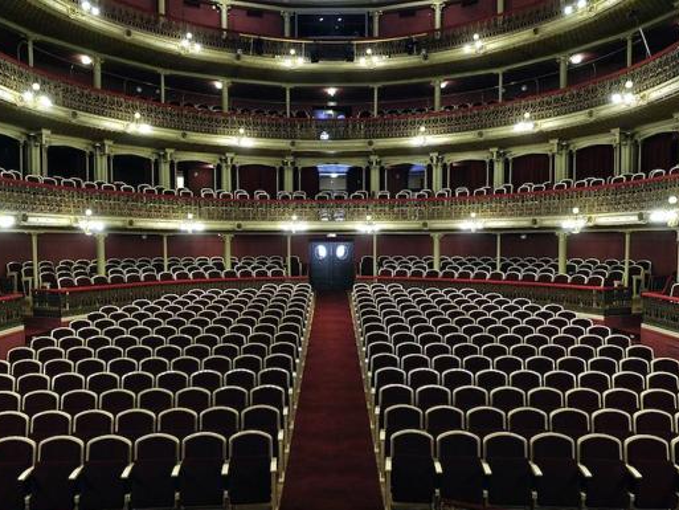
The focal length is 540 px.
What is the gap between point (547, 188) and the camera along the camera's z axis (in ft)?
72.4

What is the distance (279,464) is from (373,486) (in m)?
1.20

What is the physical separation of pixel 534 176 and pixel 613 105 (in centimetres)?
666

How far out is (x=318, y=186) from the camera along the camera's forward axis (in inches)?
1144

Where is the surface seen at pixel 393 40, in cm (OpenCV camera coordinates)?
(256, -1012, 2545)

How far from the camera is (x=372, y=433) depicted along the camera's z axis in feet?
26.7

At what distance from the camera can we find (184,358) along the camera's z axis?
973 cm

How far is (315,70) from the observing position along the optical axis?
25.8m

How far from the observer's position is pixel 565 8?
809 inches

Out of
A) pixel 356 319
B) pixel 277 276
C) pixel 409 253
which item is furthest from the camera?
pixel 409 253

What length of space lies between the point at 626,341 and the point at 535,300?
6538mm

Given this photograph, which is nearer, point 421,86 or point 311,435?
point 311,435

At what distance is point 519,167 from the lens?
26.2 m

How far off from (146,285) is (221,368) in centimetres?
958

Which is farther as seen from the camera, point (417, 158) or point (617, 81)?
point (417, 158)

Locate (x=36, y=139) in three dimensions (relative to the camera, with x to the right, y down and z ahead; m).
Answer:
(-11.65, -4.42, 20.56)

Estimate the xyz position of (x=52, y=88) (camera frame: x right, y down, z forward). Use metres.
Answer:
(-10.23, -5.94, 19.06)

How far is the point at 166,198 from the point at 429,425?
17.2m

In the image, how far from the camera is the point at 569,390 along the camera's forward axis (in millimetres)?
8195

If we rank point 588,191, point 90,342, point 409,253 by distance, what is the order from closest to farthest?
point 90,342
point 588,191
point 409,253

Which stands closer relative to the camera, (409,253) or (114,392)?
(114,392)

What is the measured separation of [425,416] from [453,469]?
52.3 inches

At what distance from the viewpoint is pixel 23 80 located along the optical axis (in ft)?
57.3
